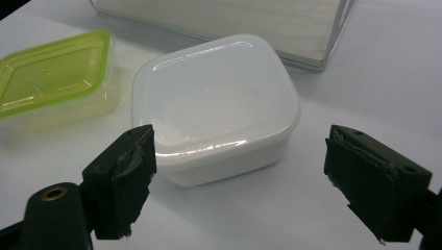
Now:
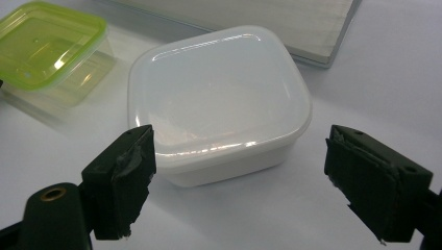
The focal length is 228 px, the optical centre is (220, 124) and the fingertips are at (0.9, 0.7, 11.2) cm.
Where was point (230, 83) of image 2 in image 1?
[225, 87]
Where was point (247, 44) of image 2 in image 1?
[240, 51]
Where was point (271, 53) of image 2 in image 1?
[262, 58]
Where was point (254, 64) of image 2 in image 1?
[247, 69]
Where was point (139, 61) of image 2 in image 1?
[141, 71]
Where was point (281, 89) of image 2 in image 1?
[272, 90]
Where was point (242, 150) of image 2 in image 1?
[235, 148]
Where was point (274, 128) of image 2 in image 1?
[266, 126]
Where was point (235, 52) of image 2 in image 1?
[229, 59]
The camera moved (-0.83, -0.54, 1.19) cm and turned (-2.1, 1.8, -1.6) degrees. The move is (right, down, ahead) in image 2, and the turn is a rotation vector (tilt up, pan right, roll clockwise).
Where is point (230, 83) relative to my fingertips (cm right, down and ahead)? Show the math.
Match in image 1: (225, 87)
Lens distortion: small
With the camera's turn undone = (225, 87) rotated by (2.1, -1.8, 1.6) degrees = (219, 78)
Shift in x = 219 - 230 = -11 px
Pixels from centre = 219 - 220 = -1 px
Depth = (focal length × move right - pixels from centre × move ahead) / shift = (228 × (-0.83) - (-1) × 1.19) / (-11) = (-189.24 - (-1.19)) / (-11) = -188.05 / (-11) = 17.1 cm
Right of the camera = (x - centre x) × depth / focal length = (230 - 220) × 17.1 / 228 = 0.8 cm
Down from the camera = (y - centre y) × depth / focal length = (83 - 124) × 17.1 / 228 = -3.1 cm
From the fingertips = (right, down, depth) - fingertips = (0.8, -3.1, 17.1) - (0.9, 0.7, 11.2) = (-0.1, -3.8, 5.9) cm
Between the fingers? no
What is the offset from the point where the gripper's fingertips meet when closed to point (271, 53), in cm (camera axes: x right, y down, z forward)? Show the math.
Match in image 1: (262, 58)
Lens distortion: small
With the camera's turn undone = (262, 58) rotated by (2.1, -1.8, 1.6) degrees = (257, 50)
Shift in x = 257 - 271 = -14 px
Pixels from centre = 257 - 220 = 37 px
Depth = (focal length × move right - pixels from centre × move ahead) / shift = (228 × (-0.83) - 37 × 1.19) / (-14) = (-189.24 - 44.03) / (-14) = -233.27 / (-14) = 16.7 cm
Right of the camera = (x - centre x) × depth / focal length = (271 - 220) × 16.7 / 228 = 3.7 cm
Down from the camera = (y - centre y) × depth / focal length = (53 - 124) × 16.7 / 228 = -5.2 cm
From the fingertips = (right, down, depth) - fingertips = (3.7, -5.2, 16.7) - (0.9, 0.7, 11.2) = (2.8, -5.9, 5.5) cm
Between the fingers? no
